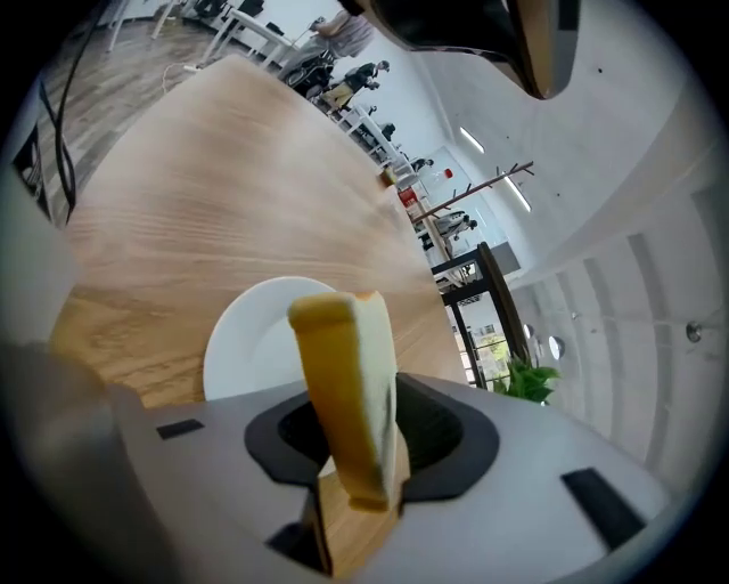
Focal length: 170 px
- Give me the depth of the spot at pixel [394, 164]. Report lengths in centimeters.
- 59.8 centimetres
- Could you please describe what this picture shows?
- A fisheye view shows a gripper holding what looks like a slice of bread over a wooden table with a white plate, in a bright room with people and desks in the background.
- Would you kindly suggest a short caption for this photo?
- Gripper lifting bread in a workshop
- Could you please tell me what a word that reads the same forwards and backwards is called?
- A word that reads the same forwards and backwards is called a palindrome.
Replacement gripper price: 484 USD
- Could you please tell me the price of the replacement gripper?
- The replacement gripper is priced at 484 USD.
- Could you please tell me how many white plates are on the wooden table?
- One plate
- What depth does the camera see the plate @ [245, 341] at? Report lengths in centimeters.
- 9.1 centimetres
